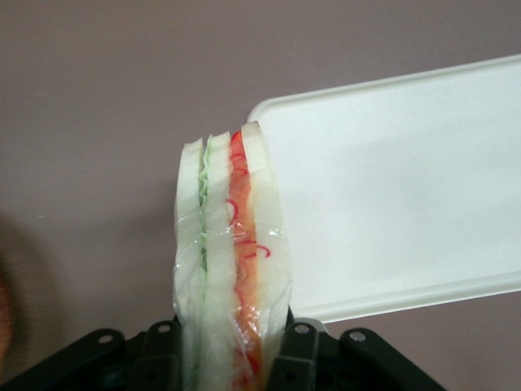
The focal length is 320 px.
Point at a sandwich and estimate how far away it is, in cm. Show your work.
Location: (232, 244)
Edge pixels: (176, 256), (289, 256)
Size in pixels = 289 - 176 = 113 px
Actual size ~ 4.9 cm
Depth = focal length * actual size / size in pixels = 320 * 4.9 / 113 = 13.9 cm
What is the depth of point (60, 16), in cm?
34.1
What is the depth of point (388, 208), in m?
0.364
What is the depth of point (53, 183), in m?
0.363
